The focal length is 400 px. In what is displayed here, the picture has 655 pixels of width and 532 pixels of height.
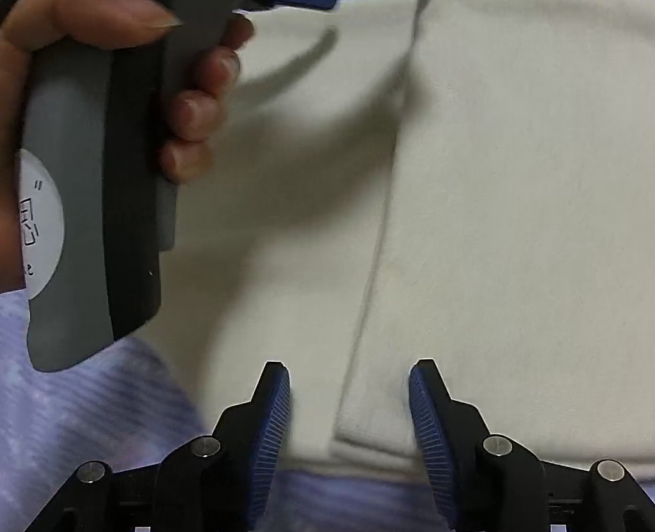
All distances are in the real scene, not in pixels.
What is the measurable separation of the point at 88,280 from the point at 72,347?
0.74 inches

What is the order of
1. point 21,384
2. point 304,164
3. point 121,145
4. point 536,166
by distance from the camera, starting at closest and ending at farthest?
point 121,145, point 536,166, point 304,164, point 21,384

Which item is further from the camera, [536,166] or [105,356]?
[105,356]

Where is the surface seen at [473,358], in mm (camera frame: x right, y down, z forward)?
(49, 31, 125)

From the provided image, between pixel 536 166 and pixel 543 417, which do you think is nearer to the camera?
pixel 543 417

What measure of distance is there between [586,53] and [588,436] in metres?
0.174

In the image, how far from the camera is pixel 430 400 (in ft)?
0.322

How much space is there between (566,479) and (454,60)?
183mm

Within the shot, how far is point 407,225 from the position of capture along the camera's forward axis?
0.500 ft

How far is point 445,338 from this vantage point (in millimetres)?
131

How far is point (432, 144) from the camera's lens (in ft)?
0.530

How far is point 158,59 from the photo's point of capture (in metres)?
0.093

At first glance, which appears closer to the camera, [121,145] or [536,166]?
[121,145]

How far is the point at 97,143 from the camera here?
0.085 metres

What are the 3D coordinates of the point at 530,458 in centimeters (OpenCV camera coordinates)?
(4.3, 4.2, 7.0)

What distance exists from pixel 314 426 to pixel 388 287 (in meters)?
0.057

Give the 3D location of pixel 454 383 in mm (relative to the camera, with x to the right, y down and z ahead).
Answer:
(42, 39, 123)

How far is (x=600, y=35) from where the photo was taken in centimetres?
14.2

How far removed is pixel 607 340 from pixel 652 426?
1.44 inches

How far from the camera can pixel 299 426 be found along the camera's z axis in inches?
5.15

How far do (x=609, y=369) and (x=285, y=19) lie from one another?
0.262m

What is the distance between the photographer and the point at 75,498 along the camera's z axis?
0.060m

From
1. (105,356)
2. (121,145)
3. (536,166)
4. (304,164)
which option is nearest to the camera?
(121,145)
